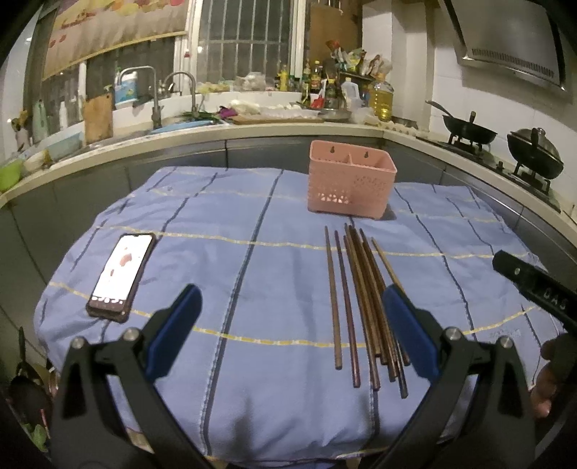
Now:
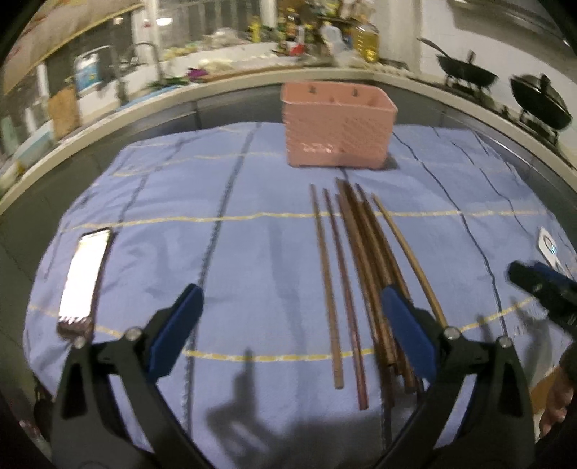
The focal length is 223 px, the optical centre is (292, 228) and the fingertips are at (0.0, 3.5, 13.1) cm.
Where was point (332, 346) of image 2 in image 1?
[334, 338]
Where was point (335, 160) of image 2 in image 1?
[345, 209]
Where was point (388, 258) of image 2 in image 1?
[379, 283]
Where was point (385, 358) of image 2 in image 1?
[373, 350]
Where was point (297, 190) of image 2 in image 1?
[314, 229]
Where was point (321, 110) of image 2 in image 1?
[337, 167]
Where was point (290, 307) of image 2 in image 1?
[305, 307]
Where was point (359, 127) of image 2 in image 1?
[366, 184]
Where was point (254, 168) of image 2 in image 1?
[280, 208]
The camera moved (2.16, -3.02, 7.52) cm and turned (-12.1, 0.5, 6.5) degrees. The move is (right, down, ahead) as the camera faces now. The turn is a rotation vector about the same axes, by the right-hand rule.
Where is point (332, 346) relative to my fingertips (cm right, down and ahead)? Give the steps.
Match in image 1: (334, 338)
Lens distortion: large, but it mostly cancels out here
Corrected for the turn = (334, 338) rotated by (12.1, -0.5, -6.5) degrees = (338, 279)
Parallax in y = 279 - 346 = -67 px
Pixels from centre = 279 - 228 = 51 px
Depth = (focal length × move down - pixels from centre × move ahead) / parallax = (223 × (-3.02) - 51 × 7.52) / (-67) = (-673.46 - 383.52) / (-67) = -1056.98 / (-67) = 15.8 cm
Right of the camera ≈ 3.2 cm
Down from the camera ≈ 9.4 cm
From the fingertips = (right, down, depth) - fingertips = (3.2, 9.4, 15.8) - (0.0, 3.5, 13.1) = (3.2, 5.9, 2.7) cm
Between the fingers? no
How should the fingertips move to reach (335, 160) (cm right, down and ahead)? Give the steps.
Match in image 1: (345, 209)
Lens distortion: small
Corrected for the turn = (345, 209) rotated by (12.1, -0.5, -6.5) degrees = (340, 154)
Parallax in y = 154 - 160 = -6 px, too small to triangulate
Depth by eye ≈ 31.7 cm
Right of the camera ≈ 6.4 cm
Down from the camera ≈ -10.1 cm
From the fingertips = (right, down, depth) - fingertips = (6.4, -10.1, 31.7) - (0.0, 3.5, 13.1) = (6.4, -13.6, 18.6) cm
Between the fingers? no
